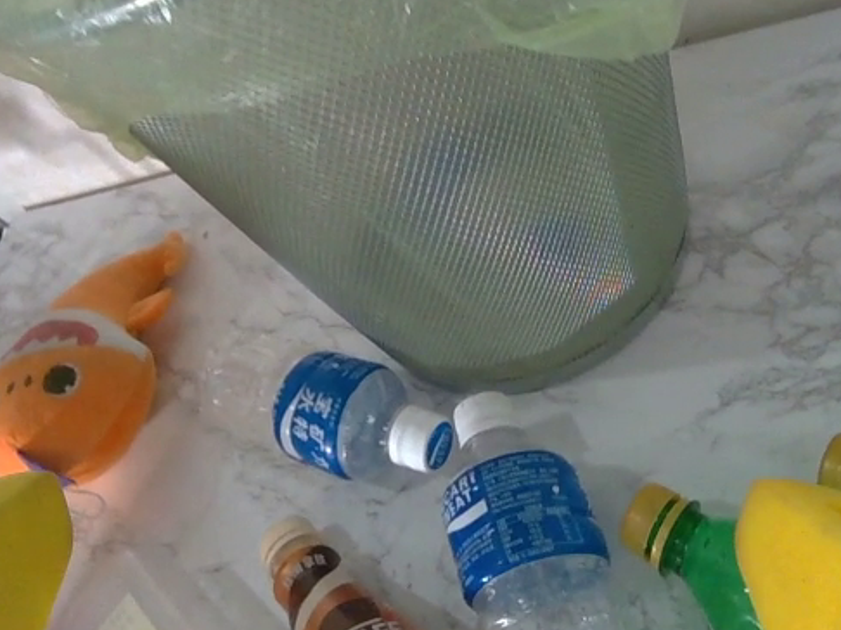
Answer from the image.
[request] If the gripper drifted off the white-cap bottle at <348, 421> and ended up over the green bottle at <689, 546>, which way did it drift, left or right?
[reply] Right.
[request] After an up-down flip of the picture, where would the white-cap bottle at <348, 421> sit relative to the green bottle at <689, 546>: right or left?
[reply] Left.
